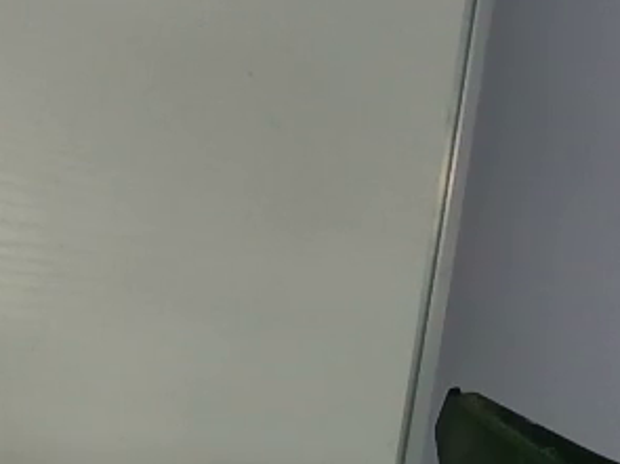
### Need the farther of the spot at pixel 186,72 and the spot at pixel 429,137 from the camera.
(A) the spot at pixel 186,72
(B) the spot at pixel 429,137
(B) the spot at pixel 429,137

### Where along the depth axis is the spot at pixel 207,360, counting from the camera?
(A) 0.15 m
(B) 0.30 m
(B) 0.30 m

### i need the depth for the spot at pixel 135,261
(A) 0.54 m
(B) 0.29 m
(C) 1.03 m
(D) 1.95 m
(B) 0.29 m

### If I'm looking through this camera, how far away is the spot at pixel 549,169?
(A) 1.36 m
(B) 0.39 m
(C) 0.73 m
(B) 0.39 m

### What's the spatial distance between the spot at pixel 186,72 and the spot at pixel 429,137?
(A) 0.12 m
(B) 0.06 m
(A) 0.12 m

